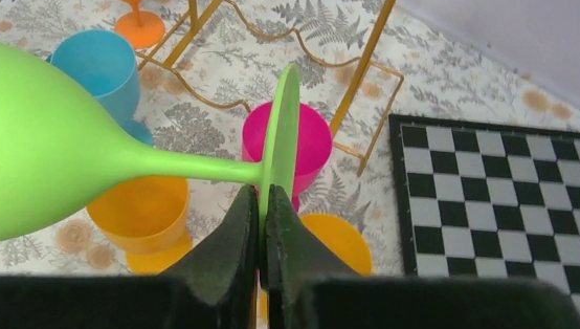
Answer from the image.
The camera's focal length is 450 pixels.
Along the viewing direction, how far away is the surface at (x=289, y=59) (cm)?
67.2
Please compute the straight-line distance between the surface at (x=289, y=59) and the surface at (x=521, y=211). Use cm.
37.3
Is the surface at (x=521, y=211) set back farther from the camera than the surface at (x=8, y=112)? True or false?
True
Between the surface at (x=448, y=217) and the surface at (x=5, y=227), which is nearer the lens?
surface at (x=5, y=227)
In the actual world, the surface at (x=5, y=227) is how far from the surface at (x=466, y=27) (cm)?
73.8
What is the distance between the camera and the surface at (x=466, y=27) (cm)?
73.1
